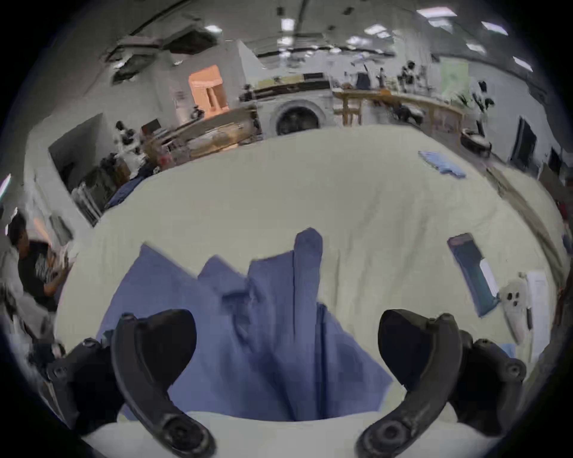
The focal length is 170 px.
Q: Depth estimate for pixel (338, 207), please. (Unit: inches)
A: Around 14.5 in.
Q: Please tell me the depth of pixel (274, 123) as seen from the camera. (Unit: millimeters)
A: About 1169 mm from the camera.
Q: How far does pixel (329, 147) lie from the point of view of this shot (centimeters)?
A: Close to 63.0 cm.
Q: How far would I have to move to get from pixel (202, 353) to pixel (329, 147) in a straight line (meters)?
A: Looks like 0.744 m.
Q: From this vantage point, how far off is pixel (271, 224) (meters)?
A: Maybe 0.364 m.
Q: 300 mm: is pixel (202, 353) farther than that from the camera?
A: No
